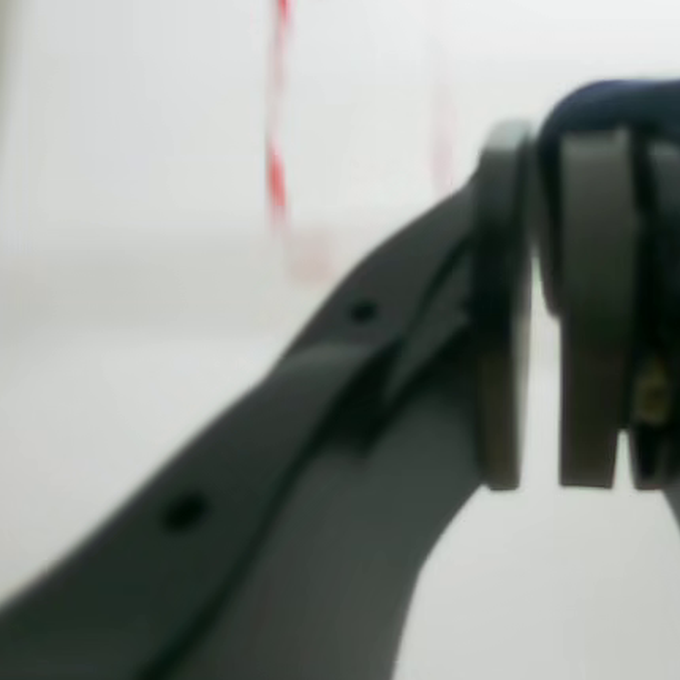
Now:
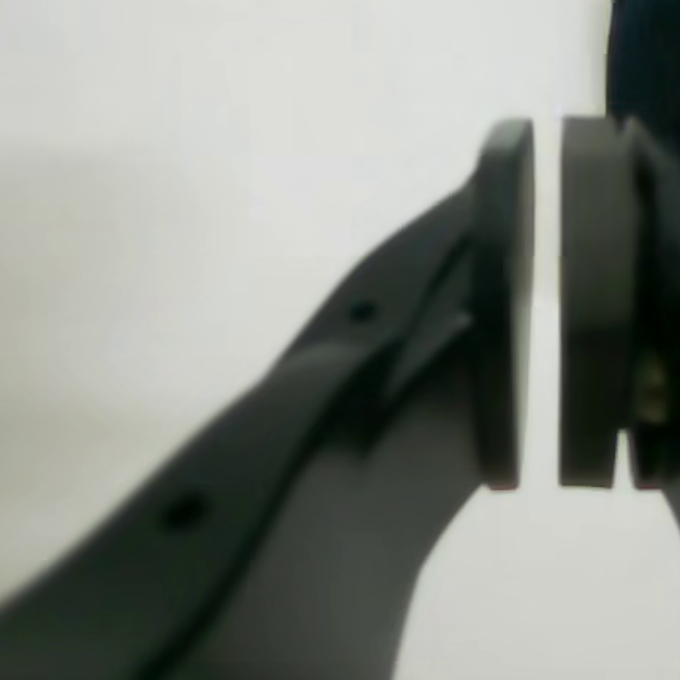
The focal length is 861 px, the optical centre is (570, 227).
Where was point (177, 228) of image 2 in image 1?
out of view
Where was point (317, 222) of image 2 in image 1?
out of view
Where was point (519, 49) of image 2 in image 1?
out of view
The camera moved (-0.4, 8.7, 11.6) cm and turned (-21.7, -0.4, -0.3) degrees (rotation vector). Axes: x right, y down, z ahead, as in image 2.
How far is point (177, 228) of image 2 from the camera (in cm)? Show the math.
Same point in image 1: out of view, so can't triangulate
Depth ≈ 22.4 cm
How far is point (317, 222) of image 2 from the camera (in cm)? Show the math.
Same point in image 1: out of view, so can't triangulate
Depth ≈ 21.5 cm
